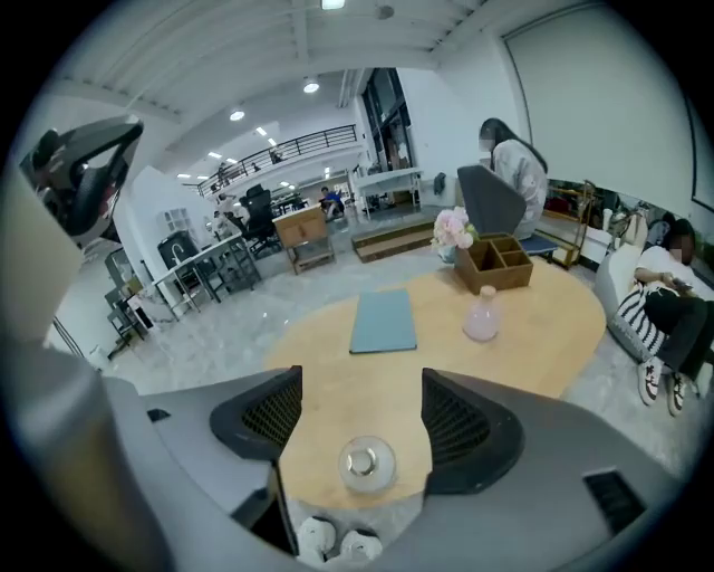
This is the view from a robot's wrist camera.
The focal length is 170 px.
Operator: Could you estimate how far pixel (441,189) is from the camera, in feet?
Robot: approximately 7.9 ft
Operator: Depth to pixel (427,222), please. Give it in feet.
Robot: approximately 7.2 ft
Operator: Who's closer to the camera, pixel (305,154) or pixel (280,341)?
Robot: pixel (280,341)
Operator: What is the depth value of pixel (382,378), in feet?
Robot: approximately 1.0 ft
Operator: I want to know how far pixel (267,143) is from pixel (421,201). Give it in feet.
Robot: approximately 21.9 ft
Operator: What's the depth to pixel (267,143), in feet?
Robot: approximately 16.5 ft
